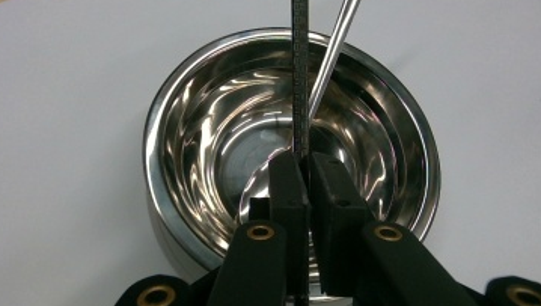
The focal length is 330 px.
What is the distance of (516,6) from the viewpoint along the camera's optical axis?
29.7 cm

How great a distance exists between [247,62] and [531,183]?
0.683ft

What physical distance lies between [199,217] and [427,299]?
0.347 feet

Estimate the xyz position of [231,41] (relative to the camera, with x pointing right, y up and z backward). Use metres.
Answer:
(-0.020, 0.057, -0.168)

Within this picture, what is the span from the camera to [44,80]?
0.203 metres

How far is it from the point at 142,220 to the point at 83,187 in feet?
0.124

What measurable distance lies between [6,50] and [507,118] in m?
0.349

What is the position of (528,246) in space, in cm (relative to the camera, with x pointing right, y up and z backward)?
(16.1, -5.9, -20.0)

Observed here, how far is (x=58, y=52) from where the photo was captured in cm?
21.3

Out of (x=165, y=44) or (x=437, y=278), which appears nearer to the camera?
(x=437, y=278)

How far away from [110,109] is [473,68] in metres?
0.270

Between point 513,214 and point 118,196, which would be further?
point 513,214

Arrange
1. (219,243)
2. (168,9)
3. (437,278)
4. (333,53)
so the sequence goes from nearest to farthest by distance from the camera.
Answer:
(437,278) < (219,243) < (333,53) < (168,9)

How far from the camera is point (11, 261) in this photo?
0.520 ft

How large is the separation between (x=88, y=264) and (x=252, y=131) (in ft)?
0.361

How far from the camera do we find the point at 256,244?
6.7 centimetres

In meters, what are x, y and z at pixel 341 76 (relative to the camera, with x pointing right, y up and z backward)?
(0.039, 0.043, -0.181)

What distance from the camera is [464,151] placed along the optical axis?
0.735 feet

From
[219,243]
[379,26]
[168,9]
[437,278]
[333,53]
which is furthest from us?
[379,26]

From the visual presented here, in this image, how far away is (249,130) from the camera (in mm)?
194

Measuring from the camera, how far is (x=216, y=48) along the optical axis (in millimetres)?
165

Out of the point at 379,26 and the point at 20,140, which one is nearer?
the point at 20,140

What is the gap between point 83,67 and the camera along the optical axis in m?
0.211
